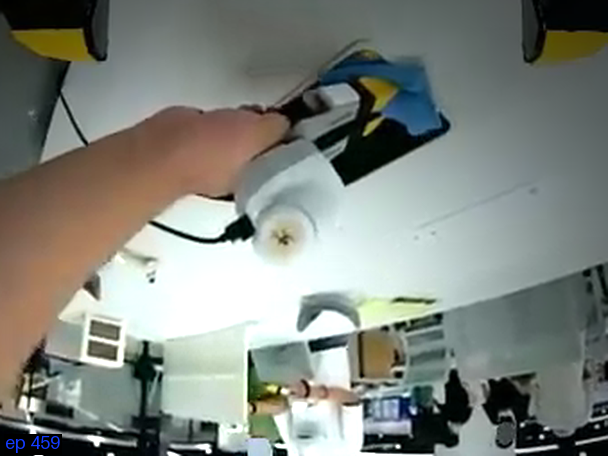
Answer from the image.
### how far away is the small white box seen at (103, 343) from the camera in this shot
approx. 4 feet

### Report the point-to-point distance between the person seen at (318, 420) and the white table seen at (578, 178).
approx. 5 feet

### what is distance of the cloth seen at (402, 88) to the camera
approx. 1 foot

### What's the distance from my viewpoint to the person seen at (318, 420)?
approx. 5 feet

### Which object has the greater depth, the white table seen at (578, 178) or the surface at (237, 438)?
the surface at (237, 438)

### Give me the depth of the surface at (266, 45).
approx. 1 foot

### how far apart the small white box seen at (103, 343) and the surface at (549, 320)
approx. 5 feet

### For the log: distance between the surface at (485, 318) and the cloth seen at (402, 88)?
approx. 3 feet

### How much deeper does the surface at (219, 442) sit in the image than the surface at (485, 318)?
approx. 15 feet

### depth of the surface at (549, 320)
approx. 3 feet

